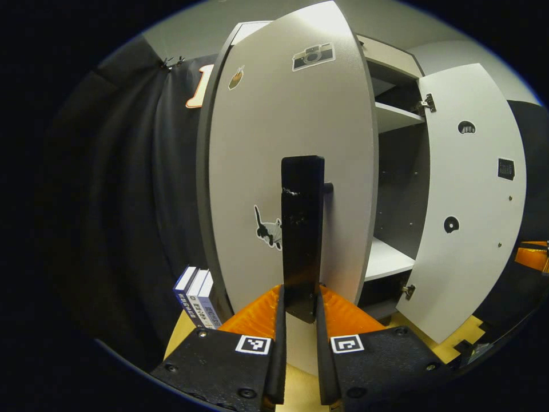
Is the surface at (319, 210) nearer than 190mm to the camera or not?
Answer: yes
From the camera, how far is the surface at (299, 276)? A rough figure will do. Reply in plain English.
Answer: In this image, the depth of the surface at (299, 276) is roughly 99mm.
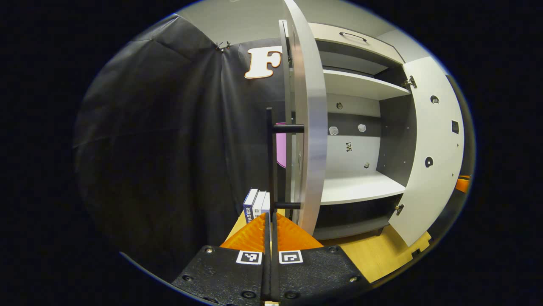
Is the surface at (283, 234) nearer than 200mm to the camera or not?
Answer: yes
From the camera, how far is the surface at (267, 247)? A rough figure will do. Reply in plain English.
Answer: In this image, the depth of the surface at (267, 247) is roughly 66mm.
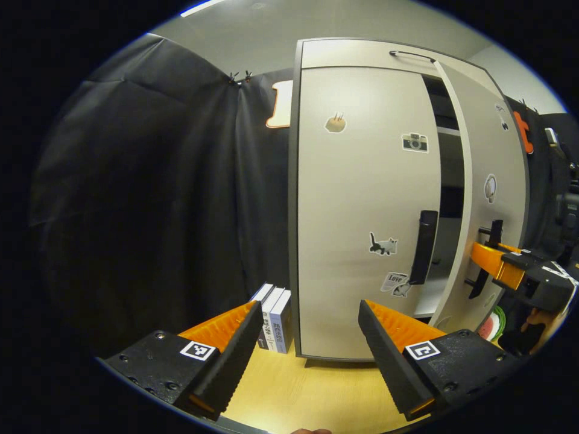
Is the surface at (387, 262) nearer than 170mm to the camera or not?
Answer: no
From the camera, how far is the surface at (233, 196)? A rough figure will do. Reply in plain English.
Answer: In this image, the depth of the surface at (233, 196) is roughly 877mm.
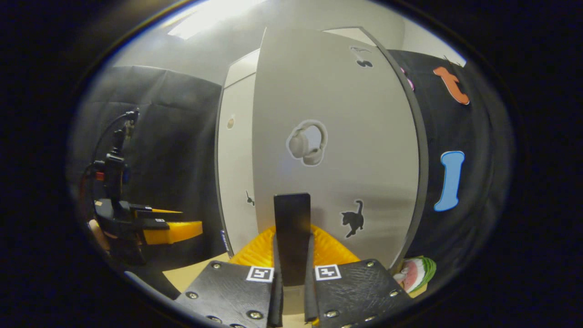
Is the surface at (187, 118) nearer than 1000mm to the camera or not?
Answer: yes
From the camera, how far is the surface at (220, 156)? A rough figure will do. Reply in plain English.
Answer: In this image, the depth of the surface at (220, 156) is roughly 376mm.
